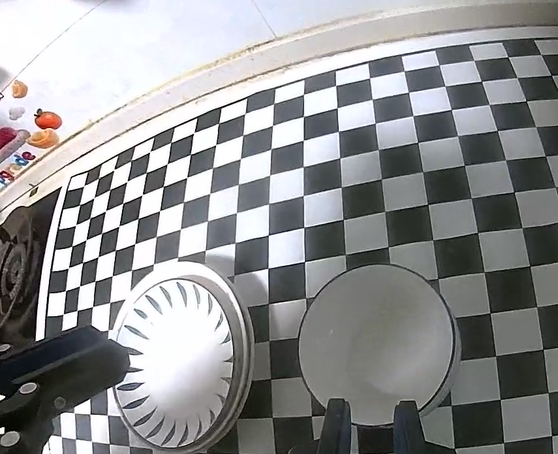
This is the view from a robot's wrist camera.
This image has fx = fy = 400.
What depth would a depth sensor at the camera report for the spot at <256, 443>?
approximately 37.6 centimeters
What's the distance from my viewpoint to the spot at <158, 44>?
approximately 53.7 centimeters
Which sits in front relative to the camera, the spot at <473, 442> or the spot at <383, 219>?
the spot at <473, 442>
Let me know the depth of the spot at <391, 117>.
approximately 44.7 centimeters
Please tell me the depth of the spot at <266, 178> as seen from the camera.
approximately 49.3 centimeters
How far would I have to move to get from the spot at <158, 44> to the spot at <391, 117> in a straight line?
approximately 35.2 centimeters
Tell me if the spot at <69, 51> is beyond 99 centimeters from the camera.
no
